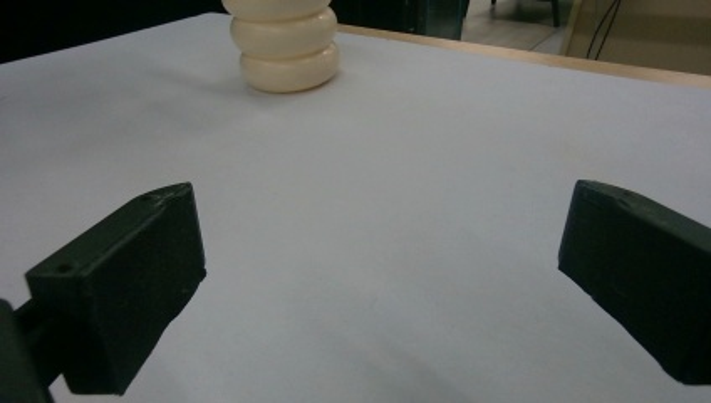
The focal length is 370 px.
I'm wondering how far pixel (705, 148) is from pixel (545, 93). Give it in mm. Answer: 118
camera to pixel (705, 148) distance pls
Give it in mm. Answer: 235
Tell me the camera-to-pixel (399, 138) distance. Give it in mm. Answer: 274
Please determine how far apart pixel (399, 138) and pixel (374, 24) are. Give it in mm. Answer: 1407
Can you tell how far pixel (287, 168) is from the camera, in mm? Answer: 254
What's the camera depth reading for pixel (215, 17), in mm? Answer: 647
